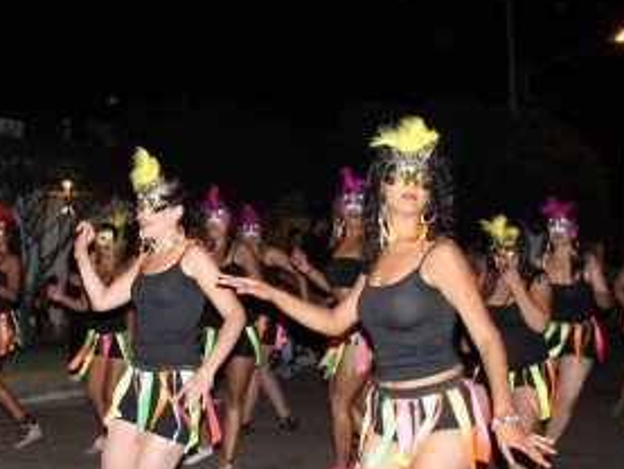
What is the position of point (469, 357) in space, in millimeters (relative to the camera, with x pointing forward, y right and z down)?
(9411, 1243, 983)

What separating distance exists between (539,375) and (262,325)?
118 inches

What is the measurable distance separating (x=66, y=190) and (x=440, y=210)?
699 inches

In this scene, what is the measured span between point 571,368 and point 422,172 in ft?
13.5

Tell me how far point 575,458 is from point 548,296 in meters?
2.89

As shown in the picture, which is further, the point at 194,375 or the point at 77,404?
the point at 77,404

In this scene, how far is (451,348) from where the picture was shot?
4.46 meters

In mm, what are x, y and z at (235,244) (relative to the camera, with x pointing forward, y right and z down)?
(8505, -565, 74)

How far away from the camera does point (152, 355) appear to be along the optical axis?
517cm

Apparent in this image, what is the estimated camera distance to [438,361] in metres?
4.39

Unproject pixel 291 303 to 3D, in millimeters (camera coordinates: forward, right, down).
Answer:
(4872, -87, 289)

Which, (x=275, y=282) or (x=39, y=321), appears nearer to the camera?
(x=275, y=282)

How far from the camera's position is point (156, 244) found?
536 centimetres

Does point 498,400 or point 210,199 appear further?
point 210,199

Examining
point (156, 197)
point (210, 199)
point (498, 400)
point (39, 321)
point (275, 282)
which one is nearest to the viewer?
point (498, 400)

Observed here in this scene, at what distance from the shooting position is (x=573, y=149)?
96.7ft

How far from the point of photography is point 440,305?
172 inches

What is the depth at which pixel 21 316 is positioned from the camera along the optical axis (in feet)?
64.4

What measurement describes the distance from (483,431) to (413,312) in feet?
1.75

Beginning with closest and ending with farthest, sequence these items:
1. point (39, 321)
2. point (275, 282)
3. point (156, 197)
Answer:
point (156, 197)
point (275, 282)
point (39, 321)

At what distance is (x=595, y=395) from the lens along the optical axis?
42.6ft

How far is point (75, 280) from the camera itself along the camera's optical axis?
1061cm

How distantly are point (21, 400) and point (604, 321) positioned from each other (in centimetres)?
1567
